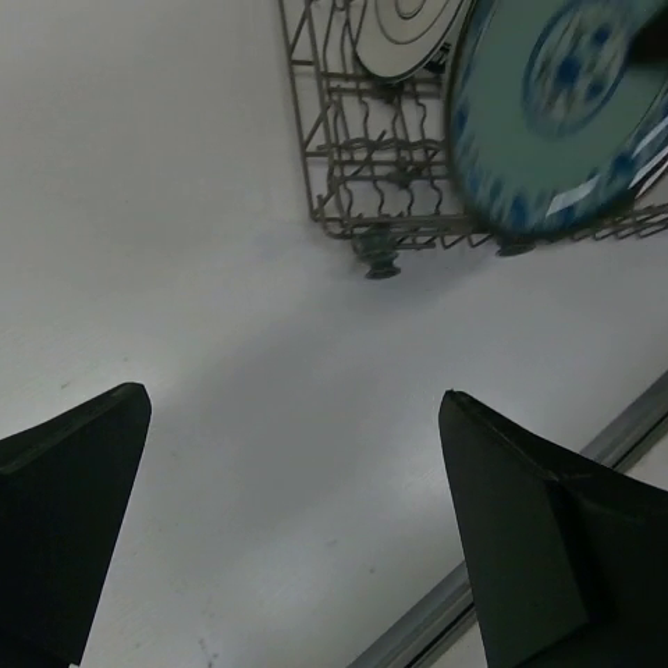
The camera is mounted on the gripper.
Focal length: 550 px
Is 20 centimeters more than the distance from the fingertips to the rack @ column 347, row 195? No.
How far across, left or right, is the held plate @ column 569, row 117 from the jaws? Right by 12.7 centimeters.
Sighting down the gripper, is the white plate @ column 402, row 34 within 5 centimeters of that line? No.
What forward distance along the approach axis separates the fingertips from the white plate @ column 402, row 34? 41.8 centimeters.
Along the gripper's pointing direction, would the held plate @ column 569, row 117 lie beyond a 10 centimeters advance? Yes.
